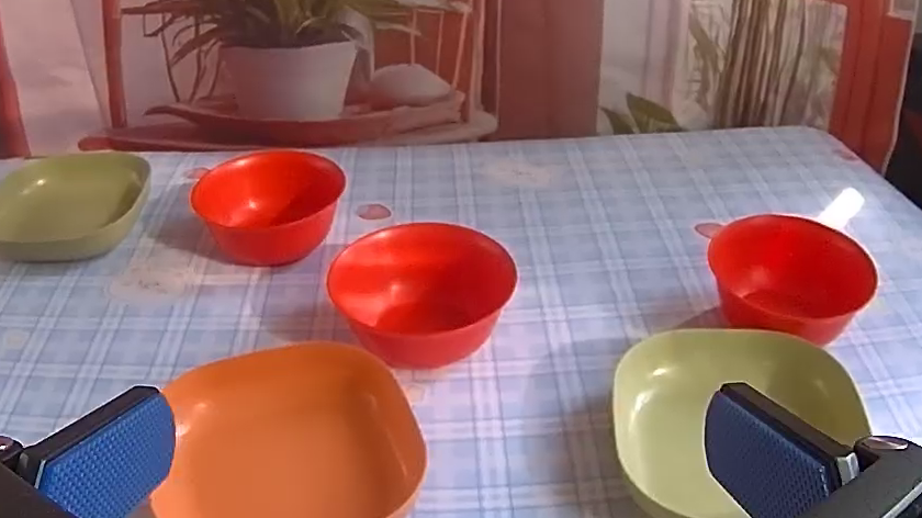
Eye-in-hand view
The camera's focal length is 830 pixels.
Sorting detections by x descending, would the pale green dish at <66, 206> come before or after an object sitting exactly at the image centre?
after
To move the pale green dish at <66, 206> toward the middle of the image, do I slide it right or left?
right
